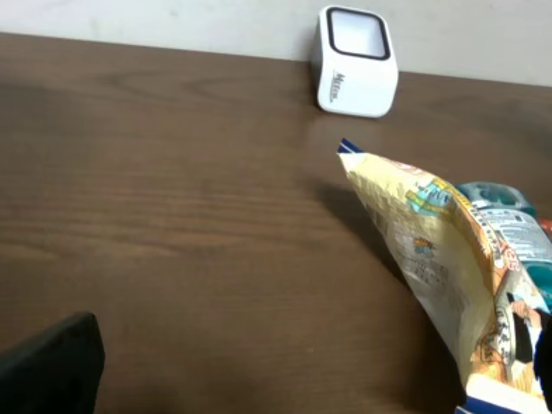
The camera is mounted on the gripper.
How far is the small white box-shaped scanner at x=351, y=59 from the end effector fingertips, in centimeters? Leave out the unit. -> 43.5
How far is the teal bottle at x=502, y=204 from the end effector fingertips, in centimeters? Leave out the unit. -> 31.9
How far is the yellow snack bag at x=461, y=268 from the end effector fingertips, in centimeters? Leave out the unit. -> 18.0
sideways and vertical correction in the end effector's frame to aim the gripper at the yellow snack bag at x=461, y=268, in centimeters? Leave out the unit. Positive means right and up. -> 8.1, -8.4
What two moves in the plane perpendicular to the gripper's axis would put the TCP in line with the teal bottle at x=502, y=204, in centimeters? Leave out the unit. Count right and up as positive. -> 15.3, -11.1
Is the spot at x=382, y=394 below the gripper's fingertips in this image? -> yes
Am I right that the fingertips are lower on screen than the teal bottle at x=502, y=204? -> yes
